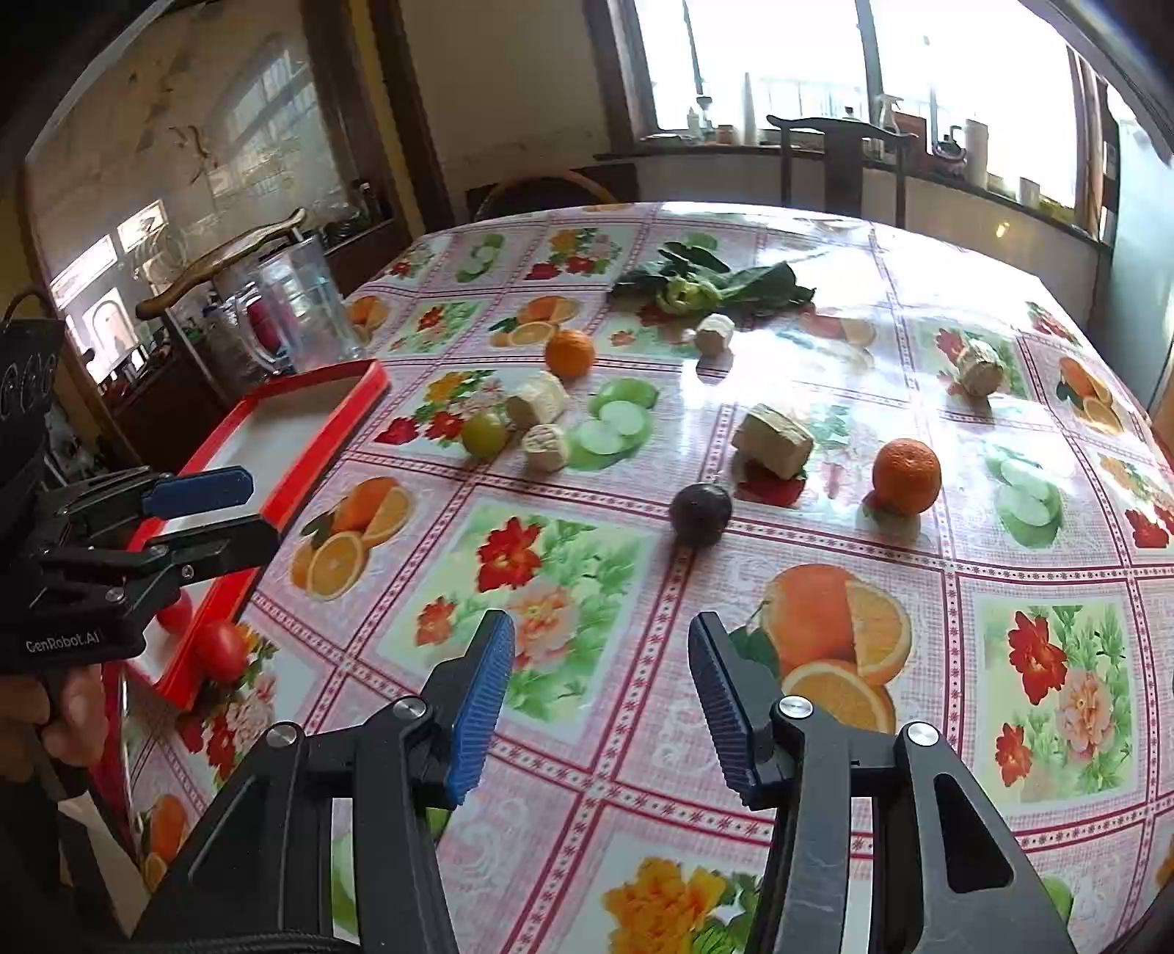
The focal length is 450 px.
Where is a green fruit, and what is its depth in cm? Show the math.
Location: (483, 435)
Edge pixels: (467, 450), (501, 420)
Span in the image = √((501 − 467)² + (450 − 420)²) = 45 px
Actual span ≈ 2.6 cm
Distance from the camera = focal length × actual span / span in the image = 450 × 2.6 / 45 = 26.0 cm
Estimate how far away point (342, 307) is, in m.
0.373
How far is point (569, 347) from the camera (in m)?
0.281
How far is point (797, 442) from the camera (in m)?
0.193
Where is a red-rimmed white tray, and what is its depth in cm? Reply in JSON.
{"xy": [287, 432], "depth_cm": 33.3}
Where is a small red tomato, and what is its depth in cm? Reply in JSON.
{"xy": [221, 650], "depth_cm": 16.1}
